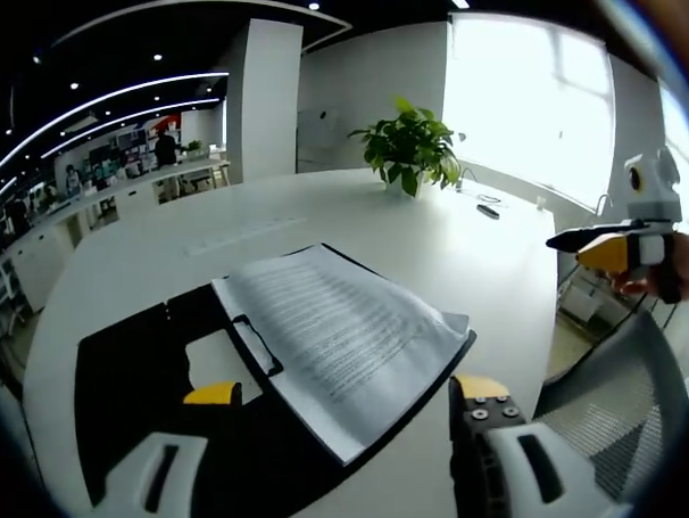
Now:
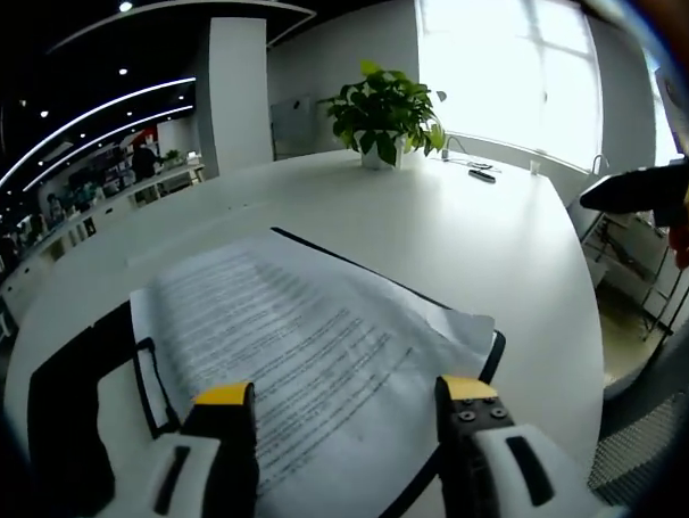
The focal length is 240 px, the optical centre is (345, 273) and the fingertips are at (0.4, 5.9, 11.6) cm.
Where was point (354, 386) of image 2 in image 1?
[390, 345]
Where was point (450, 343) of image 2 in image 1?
[444, 327]
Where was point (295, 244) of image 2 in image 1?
[342, 259]
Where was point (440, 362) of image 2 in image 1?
[438, 334]
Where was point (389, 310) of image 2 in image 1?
[410, 307]
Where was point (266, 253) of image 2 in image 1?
[324, 264]
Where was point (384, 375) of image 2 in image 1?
[407, 339]
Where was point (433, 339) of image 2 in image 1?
[434, 323]
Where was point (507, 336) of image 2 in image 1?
[477, 334]
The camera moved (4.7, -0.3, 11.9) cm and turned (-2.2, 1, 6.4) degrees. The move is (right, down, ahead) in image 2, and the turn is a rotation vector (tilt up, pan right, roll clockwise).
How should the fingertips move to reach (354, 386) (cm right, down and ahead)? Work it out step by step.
Same point in image 1: (390, 345)
Lens distortion: too large to triangulate
Estimated depth ≈ 12.4 cm
Right of the camera ≈ 0.5 cm
Down from the camera ≈ 6.4 cm
Offset = (right, down, depth) - fingertips = (0.5, 6.4, 12.4) - (0.4, 5.9, 11.6) = (0.1, 0.5, 0.8) cm
Between the fingers? maybe
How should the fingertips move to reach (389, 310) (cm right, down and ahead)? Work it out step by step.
Same point in image 1: (410, 307)
Lens distortion: too large to triangulate
Estimated depth ≈ 17.0 cm
Right of the camera = (x - centre x) · depth / focal length = (389 - 345) · 17.0 / 240 = 3.1 cm
Down from the camera = (y - centre y) · depth / focal length = (310 - 273) · 17.0 / 240 = 2.6 cm
Offset = (right, down, depth) - fingertips = (3.1, 2.6, 17.0) - (0.4, 5.9, 11.6) = (2.7, -3.3, 5.4) cm
Between the fingers? no
